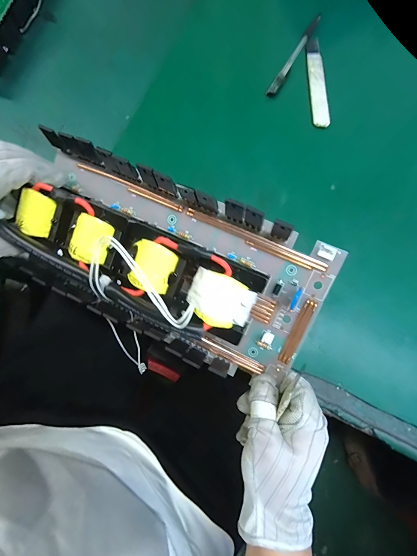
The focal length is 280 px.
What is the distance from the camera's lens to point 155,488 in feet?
1.123

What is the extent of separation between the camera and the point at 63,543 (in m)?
0.200

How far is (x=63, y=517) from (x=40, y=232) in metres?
0.230

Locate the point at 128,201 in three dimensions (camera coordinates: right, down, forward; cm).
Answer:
(-7.5, -7.2, 26.4)

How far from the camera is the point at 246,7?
1.389 ft

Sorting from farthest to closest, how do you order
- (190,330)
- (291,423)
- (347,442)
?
(347,442), (291,423), (190,330)

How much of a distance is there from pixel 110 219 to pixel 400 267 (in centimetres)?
32.2

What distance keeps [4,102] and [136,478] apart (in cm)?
51.3

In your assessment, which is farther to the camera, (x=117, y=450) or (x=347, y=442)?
(x=347, y=442)

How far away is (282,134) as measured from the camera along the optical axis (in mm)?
360

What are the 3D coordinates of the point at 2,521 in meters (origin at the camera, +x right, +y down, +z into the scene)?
(-0.142, 0.168, 0.193)

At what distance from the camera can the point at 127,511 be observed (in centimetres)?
26.5

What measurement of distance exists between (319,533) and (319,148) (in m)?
1.098

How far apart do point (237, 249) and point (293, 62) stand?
1.049ft

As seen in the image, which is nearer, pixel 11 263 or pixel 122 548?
pixel 122 548

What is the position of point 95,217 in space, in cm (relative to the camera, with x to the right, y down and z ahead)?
(-9.1, -4.9, 22.6)

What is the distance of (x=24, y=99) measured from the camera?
1.242ft

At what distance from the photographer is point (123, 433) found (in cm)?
36.1

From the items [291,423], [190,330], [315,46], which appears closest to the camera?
[190,330]

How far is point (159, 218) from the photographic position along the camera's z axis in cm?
25.7

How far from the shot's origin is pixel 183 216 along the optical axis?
0.827 feet

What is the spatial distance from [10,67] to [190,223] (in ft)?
1.266

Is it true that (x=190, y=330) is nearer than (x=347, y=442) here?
Yes
